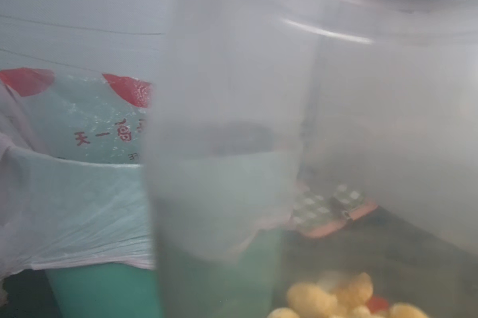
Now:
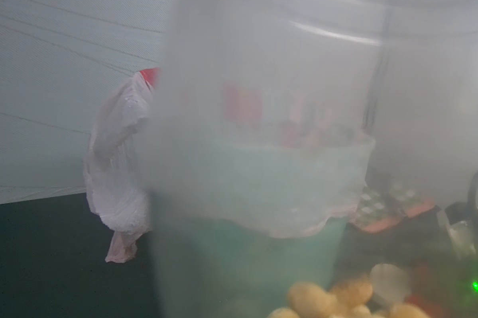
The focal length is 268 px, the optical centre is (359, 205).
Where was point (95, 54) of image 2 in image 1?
out of view
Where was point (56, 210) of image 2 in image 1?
out of view
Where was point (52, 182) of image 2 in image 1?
out of view
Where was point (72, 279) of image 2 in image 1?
out of view
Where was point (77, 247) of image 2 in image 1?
out of view
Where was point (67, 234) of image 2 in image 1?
out of view
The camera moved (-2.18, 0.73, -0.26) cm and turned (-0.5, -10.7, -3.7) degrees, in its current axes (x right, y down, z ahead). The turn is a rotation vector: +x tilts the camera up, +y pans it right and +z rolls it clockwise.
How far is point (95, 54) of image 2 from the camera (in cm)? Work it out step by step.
In image 1: out of view, so can't triangulate
Depth by eye: about 41.1 cm
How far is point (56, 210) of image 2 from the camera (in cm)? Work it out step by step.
In image 1: out of view, so can't triangulate
Depth by eye: about 42.8 cm
